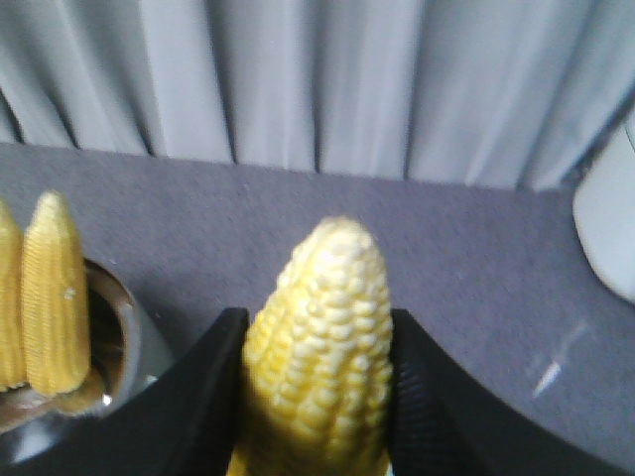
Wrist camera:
Q1. Range to pixel 484,103 in inches? Answer in a sentence.
A1. The z-distance from the camera to pixel 484,103 is 23.9 inches.

Q2. Which one's nearer, pixel 203,336 or pixel 51,98? Answer in a sentence.
A2. Between pixel 203,336 and pixel 51,98, the one that comes first in depth is pixel 203,336.

Q3. Give me the direct distance from pixel 261,179 to pixel 581,249. Measure in inches. Tell me briefly.
A3. Straight-line distance, pixel 261,179 to pixel 581,249: 17.1 inches.

Q4. Pixel 158,124 and pixel 162,280: which of them is farther from the lens? Answer in a sentence.
A4. When pixel 158,124 and pixel 162,280 are compared by camera distance, the farther is pixel 158,124.

Q5. What distance separates pixel 581,249 from the camera in inches? Answer in a sentence.
A5. From where the picture was taken, pixel 581,249 is about 24.5 inches away.

Q6. Has pixel 261,179 got more than 20 inches of space between it and the camera?
A6. yes

